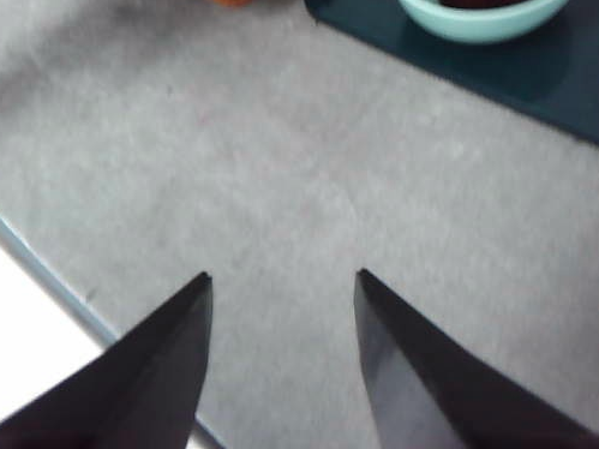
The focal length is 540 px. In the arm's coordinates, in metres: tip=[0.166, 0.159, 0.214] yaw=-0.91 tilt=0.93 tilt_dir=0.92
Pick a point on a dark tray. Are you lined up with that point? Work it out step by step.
Dark tray: pixel (579, 73)
Spot straight below the gripper: (402, 391)
Error right in the image ≈ 0.123 m
Error up in the image ≈ 0.170 m
Image right, in the arm's axes = (cos(yaw), sin(yaw)) = (cos(-0.91), sin(-0.91)) = (0.614, -0.790)
Image up, in the arm's axes = (-sin(yaw), cos(yaw)) = (0.790, 0.614)
Move = error right × image right + error up × image up = 0.123 × (0.614, -0.790) + 0.170 × (0.790, 0.614) = (0.210, 0.007) m
New position = tip + move = (0.166, 0.159) + (0.210, 0.007) = (0.376, 0.166) m
Length of the move = √(0.210² + 0.007²) = 0.210 m
Lined up (within 0.02 m)? 0.210 ≥ 0.02, so no
